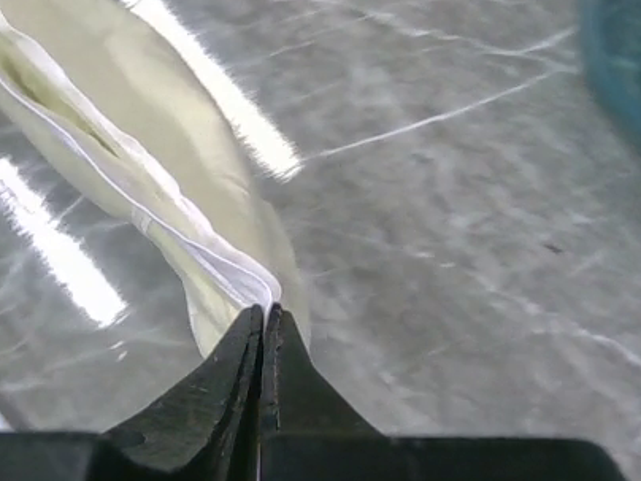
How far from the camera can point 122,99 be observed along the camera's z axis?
18.2 cm

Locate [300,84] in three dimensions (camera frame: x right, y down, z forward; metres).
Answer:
(-0.013, -0.102, 0.411)

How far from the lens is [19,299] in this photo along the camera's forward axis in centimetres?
39.1

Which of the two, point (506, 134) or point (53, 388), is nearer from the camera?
point (53, 388)

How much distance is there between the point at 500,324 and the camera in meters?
0.402

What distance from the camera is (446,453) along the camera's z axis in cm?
3.4

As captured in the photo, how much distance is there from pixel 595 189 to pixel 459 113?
0.101 m

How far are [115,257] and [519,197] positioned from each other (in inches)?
10.39

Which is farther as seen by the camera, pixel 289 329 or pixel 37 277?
pixel 37 277

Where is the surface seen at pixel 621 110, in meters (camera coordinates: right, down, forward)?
(0.172, -0.074, 0.364)

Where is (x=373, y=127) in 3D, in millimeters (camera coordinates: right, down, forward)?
(34, -73, 411)

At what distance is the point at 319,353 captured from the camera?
0.395 m

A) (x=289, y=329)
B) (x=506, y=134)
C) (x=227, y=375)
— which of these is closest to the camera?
(x=227, y=375)

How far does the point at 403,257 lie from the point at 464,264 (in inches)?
1.53

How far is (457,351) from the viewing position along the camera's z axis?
1.310 feet

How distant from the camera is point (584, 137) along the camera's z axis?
415 mm

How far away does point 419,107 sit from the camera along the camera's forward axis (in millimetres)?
413

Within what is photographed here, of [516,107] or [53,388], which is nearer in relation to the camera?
[53,388]

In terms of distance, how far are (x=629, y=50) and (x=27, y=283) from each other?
16.58 inches

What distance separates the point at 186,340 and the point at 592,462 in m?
0.375

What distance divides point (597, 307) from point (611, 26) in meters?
0.185

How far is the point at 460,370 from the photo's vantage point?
39.8 centimetres

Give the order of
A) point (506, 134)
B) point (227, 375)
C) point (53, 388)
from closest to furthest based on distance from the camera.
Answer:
point (227, 375)
point (53, 388)
point (506, 134)
